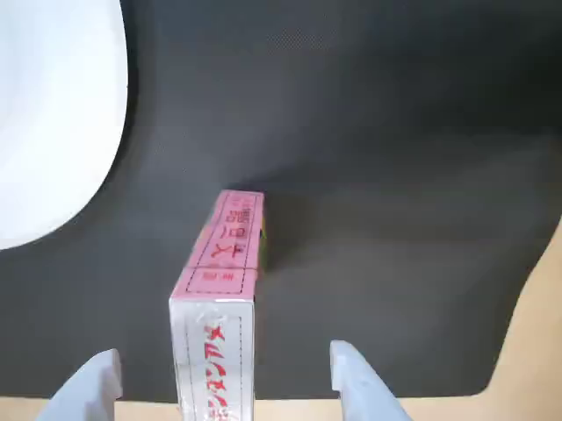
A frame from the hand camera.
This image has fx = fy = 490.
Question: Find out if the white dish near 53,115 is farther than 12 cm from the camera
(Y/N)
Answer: Y.

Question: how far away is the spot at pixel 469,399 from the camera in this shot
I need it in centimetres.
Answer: The spot at pixel 469,399 sits about 26.1 cm away.

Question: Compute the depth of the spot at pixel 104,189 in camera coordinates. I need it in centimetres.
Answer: I'd say 19.4 cm.

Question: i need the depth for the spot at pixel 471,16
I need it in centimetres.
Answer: Somewhere near 16.6 cm.

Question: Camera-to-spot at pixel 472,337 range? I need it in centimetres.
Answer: About 23.8 cm.

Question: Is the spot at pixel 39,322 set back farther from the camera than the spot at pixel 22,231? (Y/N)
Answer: Y.

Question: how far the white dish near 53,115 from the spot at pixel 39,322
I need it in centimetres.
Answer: 13.0 cm

